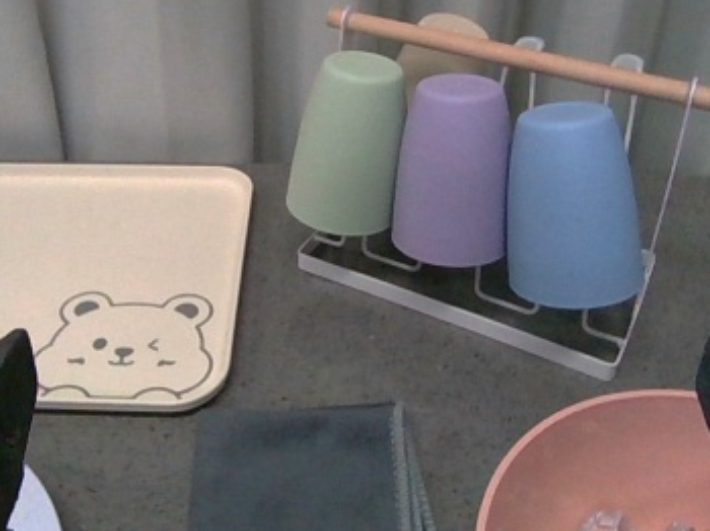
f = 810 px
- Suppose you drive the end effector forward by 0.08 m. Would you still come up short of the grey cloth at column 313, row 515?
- yes
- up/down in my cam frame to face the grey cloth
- down
